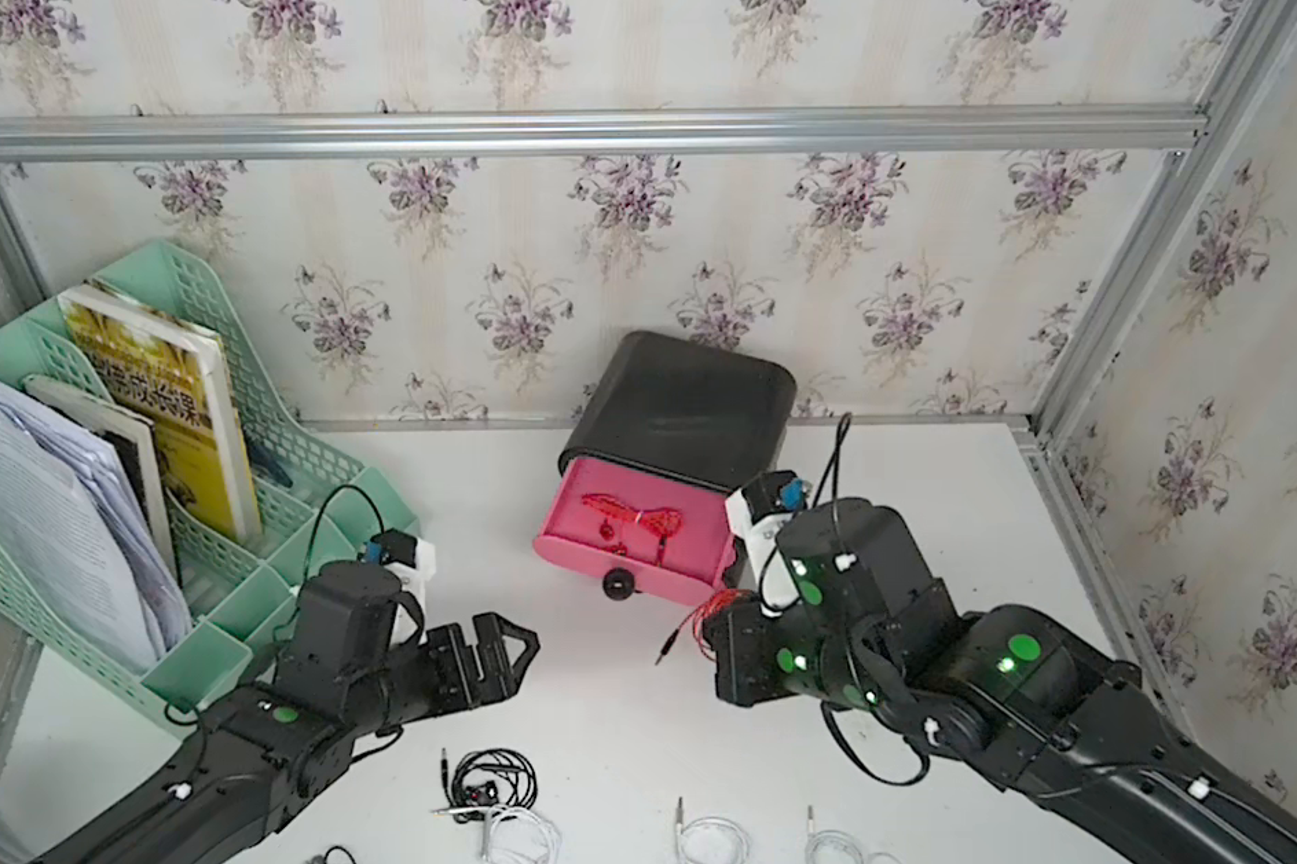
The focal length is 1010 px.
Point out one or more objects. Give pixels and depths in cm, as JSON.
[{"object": "white paper stack", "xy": [54, 489], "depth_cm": 84.8}, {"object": "green plastic file organizer", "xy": [314, 524], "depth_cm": 102.7}, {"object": "yellow book", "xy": [172, 372], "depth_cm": 93.3}, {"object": "white earphones", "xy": [520, 848], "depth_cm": 89.7}, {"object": "dark thin book", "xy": [127, 434], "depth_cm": 92.9}]
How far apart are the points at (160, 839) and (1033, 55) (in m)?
0.982
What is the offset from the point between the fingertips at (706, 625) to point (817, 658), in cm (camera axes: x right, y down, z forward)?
4.1, 0.4, -15.3
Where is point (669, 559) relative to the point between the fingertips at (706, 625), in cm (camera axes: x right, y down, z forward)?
-0.2, -4.2, 19.6
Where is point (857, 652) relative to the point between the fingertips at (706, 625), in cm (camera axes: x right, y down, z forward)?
4.3, -0.9, -22.1
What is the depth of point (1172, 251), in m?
1.051
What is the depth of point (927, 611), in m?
0.541
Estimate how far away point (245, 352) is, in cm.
105.9
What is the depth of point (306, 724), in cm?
62.0
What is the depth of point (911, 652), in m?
0.534
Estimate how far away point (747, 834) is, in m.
0.899
